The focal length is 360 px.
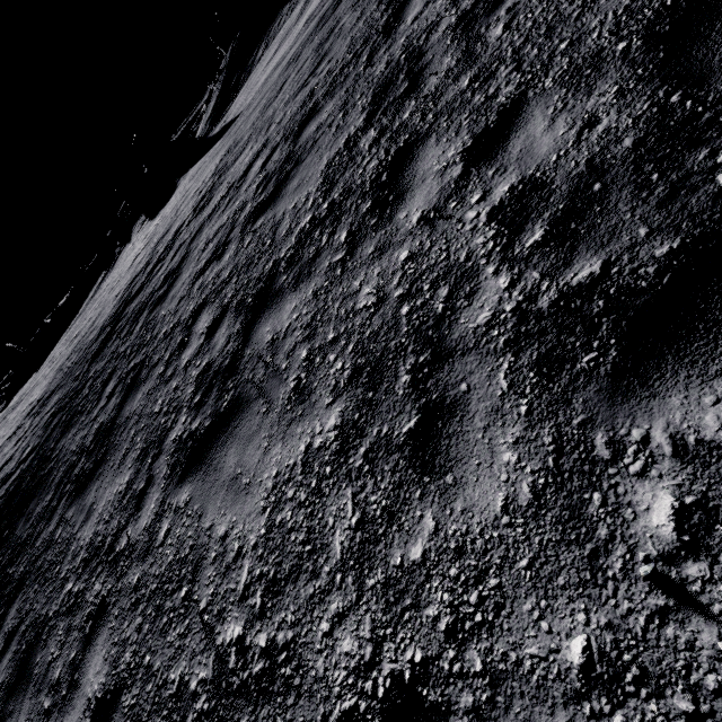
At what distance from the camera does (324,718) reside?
181 centimetres

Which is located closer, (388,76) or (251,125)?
(388,76)

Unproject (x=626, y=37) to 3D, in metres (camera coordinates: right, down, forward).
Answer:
(1.68, -2.05, 2.29)

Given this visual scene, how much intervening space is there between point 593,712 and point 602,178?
2.37 metres

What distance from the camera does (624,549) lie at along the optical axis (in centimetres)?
131

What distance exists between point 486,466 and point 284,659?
166 cm

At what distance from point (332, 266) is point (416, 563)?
107 inches

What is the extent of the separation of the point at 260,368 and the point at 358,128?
339 cm

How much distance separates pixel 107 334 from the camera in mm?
11227

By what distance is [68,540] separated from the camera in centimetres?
568

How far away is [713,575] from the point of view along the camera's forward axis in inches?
44.9

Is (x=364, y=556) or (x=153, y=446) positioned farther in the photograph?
(x=153, y=446)

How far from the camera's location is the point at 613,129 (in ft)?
6.81

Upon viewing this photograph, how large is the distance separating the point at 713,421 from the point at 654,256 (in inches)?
30.8

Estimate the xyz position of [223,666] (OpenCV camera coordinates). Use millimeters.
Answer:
(-917, 2041, 2414)

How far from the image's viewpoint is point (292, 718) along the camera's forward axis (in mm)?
1931

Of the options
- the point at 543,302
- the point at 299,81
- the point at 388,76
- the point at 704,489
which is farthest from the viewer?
the point at 299,81

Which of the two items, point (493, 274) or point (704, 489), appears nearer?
point (704, 489)

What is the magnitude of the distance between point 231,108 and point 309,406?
92.2 ft

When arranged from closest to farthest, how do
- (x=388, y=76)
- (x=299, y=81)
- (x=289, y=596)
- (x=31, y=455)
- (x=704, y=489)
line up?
(x=704, y=489) < (x=289, y=596) < (x=388, y=76) < (x=299, y=81) < (x=31, y=455)

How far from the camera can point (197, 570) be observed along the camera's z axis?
3.04m

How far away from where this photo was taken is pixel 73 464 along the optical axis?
7309 millimetres

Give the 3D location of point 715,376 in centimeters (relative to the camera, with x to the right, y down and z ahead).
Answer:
(131, 6, 134)
